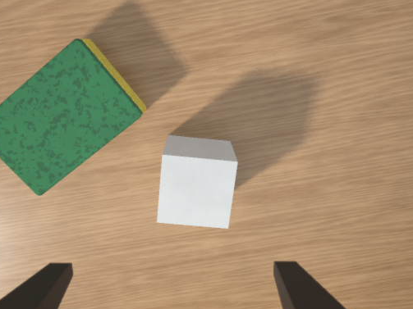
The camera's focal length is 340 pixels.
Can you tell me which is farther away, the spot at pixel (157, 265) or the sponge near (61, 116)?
The spot at pixel (157, 265)

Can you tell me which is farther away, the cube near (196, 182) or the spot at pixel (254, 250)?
The spot at pixel (254, 250)

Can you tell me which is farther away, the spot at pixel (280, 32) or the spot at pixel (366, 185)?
The spot at pixel (366, 185)

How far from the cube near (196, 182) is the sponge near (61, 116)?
Around 11.4 cm

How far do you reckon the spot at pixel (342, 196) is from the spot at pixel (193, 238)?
Around 14.3 cm

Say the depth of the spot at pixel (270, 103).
Around 28.7 cm

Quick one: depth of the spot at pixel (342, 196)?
Around 31.6 cm

